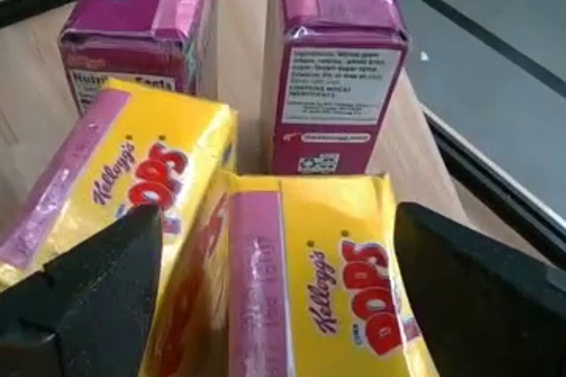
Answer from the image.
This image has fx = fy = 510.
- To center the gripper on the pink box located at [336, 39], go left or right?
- right
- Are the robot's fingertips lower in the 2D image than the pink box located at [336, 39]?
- yes
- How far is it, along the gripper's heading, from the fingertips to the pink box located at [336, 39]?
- 7.2 centimeters
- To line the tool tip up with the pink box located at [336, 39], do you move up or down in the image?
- up
